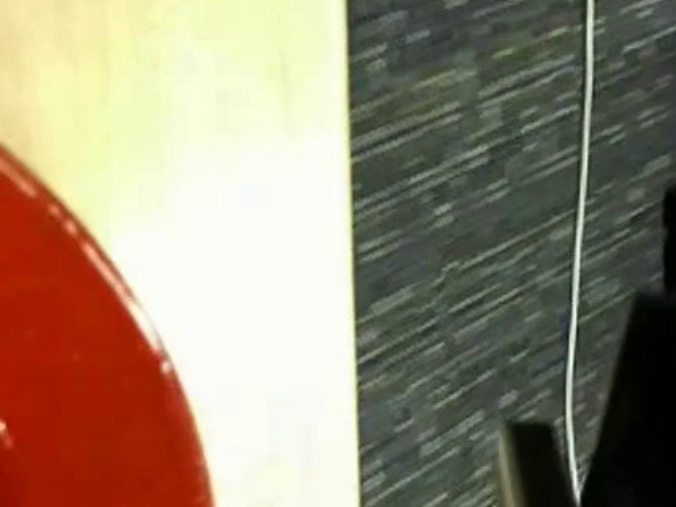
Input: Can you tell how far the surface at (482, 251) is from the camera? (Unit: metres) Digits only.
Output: 1.696
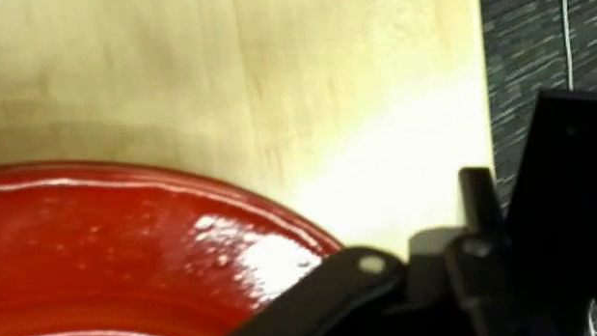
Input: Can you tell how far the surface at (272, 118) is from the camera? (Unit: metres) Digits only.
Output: 0.224
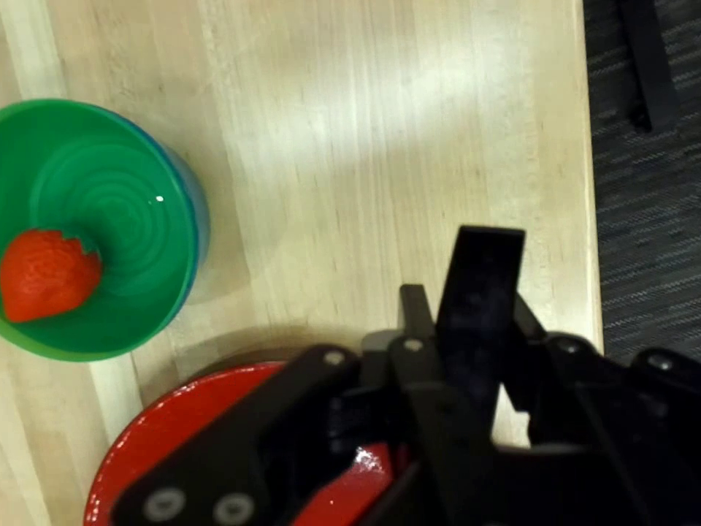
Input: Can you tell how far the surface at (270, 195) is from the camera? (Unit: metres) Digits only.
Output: 0.287
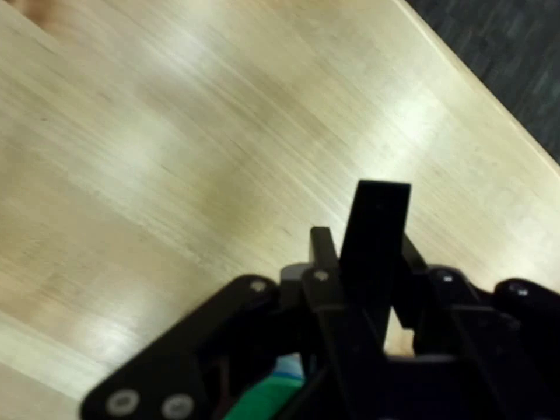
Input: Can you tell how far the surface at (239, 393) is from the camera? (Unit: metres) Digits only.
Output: 0.111
